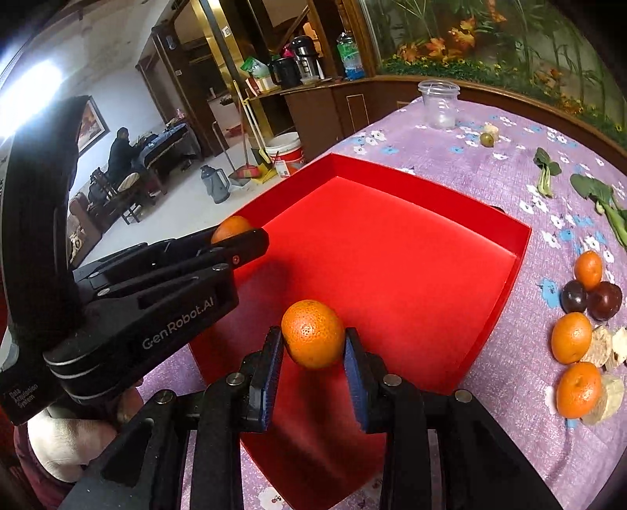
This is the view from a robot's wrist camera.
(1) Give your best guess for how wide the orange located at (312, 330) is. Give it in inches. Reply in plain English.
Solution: Probably around 1.1 in.
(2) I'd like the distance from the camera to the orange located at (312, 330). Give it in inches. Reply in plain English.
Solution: 4.2 in from the camera.
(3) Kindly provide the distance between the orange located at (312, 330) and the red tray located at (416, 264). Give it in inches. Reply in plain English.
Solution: Roughly 4.4 in in a straight line.
